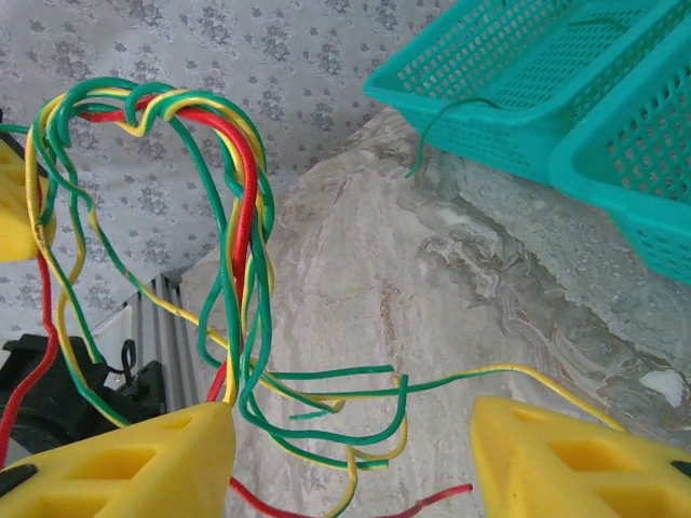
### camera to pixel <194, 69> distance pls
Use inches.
~22.8 in.

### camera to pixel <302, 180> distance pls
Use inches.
~25.1 in.

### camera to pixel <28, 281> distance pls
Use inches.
~24.0 in.

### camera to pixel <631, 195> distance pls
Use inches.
~8.0 in.

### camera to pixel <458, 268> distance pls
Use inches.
~14.6 in.

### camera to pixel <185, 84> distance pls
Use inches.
~23.0 in.

